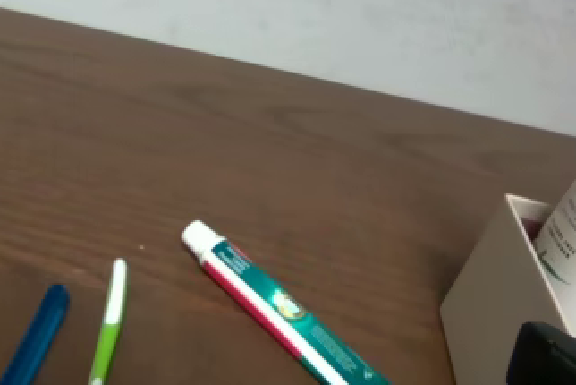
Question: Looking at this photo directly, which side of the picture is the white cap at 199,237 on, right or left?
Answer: left

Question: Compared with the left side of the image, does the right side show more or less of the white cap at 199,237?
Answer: less

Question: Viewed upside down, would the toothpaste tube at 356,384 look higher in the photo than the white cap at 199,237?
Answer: yes

